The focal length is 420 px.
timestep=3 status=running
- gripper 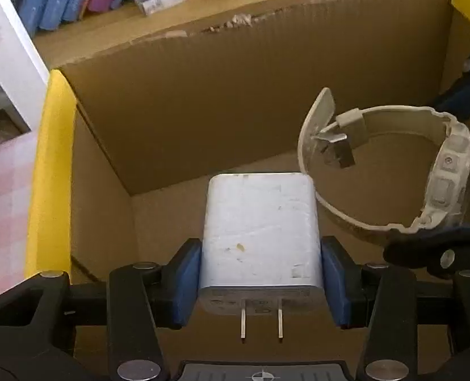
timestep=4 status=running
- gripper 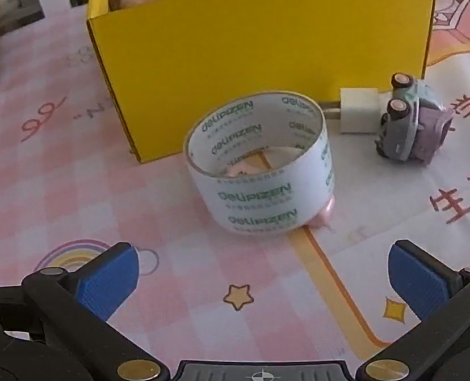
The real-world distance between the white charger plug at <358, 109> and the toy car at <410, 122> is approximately 4.4 centimeters.
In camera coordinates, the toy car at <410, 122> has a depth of 24.2 centimeters.
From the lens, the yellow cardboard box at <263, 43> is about 25.4 centimeters away.
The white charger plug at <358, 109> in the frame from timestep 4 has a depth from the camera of 27.7 centimeters.
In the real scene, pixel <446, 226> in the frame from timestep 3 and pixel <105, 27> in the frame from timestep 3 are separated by 33.6 centimeters, point to point.
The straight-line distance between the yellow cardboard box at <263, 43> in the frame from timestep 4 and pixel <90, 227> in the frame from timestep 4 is 16.5 centimeters.
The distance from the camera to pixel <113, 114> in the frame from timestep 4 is 34.7 centimeters.
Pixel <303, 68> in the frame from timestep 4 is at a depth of 27.8 centimeters.
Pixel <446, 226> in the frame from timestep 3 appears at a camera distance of 14.7 centimeters.
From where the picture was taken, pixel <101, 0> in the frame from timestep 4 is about 25.6 centimeters away.
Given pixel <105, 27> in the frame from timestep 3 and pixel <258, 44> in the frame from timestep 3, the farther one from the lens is pixel <105, 27> in the frame from timestep 3.
